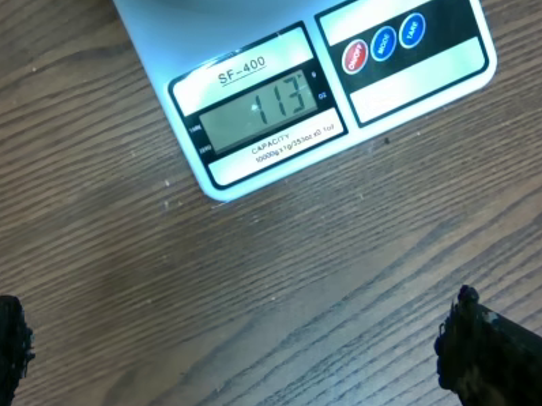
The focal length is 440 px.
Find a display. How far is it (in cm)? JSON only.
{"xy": [279, 102], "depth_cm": 20.5}
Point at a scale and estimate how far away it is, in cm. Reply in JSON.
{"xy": [294, 67], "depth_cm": 20.3}
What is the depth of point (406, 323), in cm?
22.9
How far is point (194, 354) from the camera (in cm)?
22.9
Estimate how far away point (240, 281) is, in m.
0.227
